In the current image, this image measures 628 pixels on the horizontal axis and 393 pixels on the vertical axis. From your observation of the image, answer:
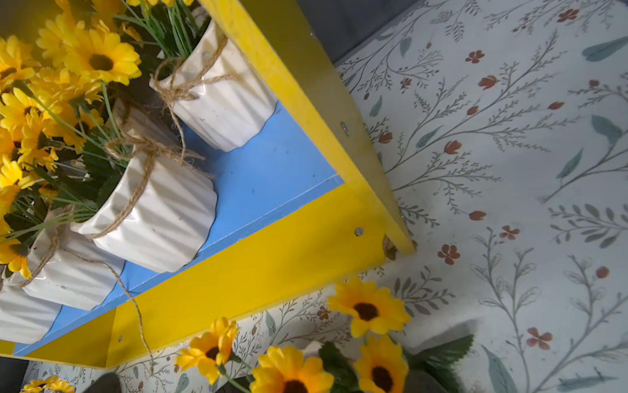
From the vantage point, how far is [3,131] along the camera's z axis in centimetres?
18.9

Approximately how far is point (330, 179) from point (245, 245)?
0.791 ft

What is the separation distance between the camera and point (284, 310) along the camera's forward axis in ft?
1.144

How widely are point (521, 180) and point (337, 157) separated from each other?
0.189m

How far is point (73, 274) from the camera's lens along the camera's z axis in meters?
0.254

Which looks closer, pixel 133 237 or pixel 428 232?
pixel 133 237

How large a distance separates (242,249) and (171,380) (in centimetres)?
19.4

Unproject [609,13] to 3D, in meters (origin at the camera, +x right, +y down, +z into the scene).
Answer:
(0.256, -0.149, 0.326)

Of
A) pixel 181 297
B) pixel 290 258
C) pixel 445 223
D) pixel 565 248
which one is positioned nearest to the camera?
pixel 565 248

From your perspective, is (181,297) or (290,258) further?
(181,297)

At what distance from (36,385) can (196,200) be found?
341mm

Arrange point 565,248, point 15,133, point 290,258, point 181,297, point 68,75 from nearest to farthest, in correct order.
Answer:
1. point 68,75
2. point 15,133
3. point 565,248
4. point 290,258
5. point 181,297

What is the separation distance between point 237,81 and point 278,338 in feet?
0.827

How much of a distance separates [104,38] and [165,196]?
0.097 m

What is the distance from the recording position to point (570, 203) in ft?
0.882

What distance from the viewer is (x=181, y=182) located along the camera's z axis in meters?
0.224

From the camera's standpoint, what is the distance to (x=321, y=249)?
35.1 centimetres

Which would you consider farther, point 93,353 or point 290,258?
point 93,353

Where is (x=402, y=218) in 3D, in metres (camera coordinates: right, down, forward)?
(0.087, 0.022, 0.330)

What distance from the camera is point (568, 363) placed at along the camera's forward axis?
22.4 centimetres

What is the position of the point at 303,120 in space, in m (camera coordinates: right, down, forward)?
(-0.007, -0.038, 0.169)

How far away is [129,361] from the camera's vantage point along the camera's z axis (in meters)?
0.432

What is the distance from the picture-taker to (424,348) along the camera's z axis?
0.265 meters
